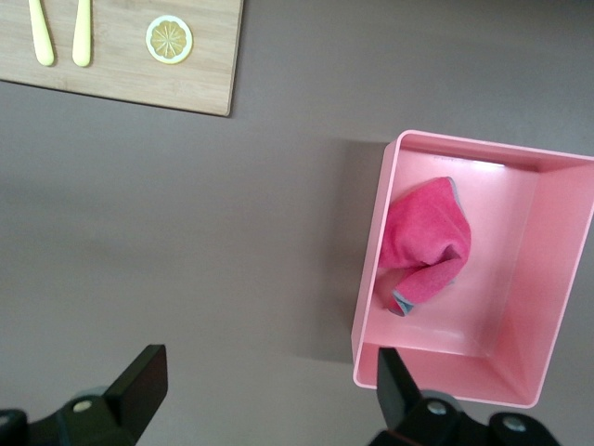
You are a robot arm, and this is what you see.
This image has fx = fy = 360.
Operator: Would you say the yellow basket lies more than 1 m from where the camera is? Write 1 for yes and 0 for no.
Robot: This image doesn't seem to have a yellow basket in it.
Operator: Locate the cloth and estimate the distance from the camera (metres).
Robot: (421, 247), 0.475 m
